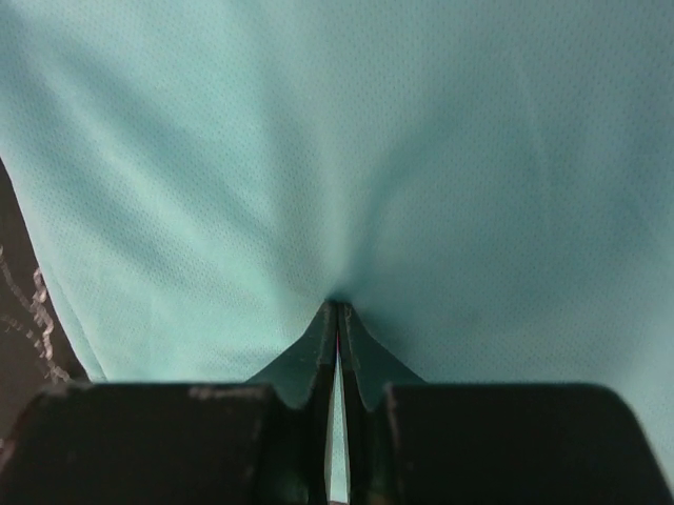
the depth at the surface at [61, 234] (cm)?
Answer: Somewhere near 14.9 cm.
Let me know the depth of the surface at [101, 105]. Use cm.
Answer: Maybe 13.1 cm.
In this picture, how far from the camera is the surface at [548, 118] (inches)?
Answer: Roughly 4.5 in from the viewpoint.
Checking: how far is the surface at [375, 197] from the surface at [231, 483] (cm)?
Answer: approx 10.7 cm
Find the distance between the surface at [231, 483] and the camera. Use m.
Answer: That's 0.029 m.
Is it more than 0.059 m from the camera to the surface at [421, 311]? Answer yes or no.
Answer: Yes
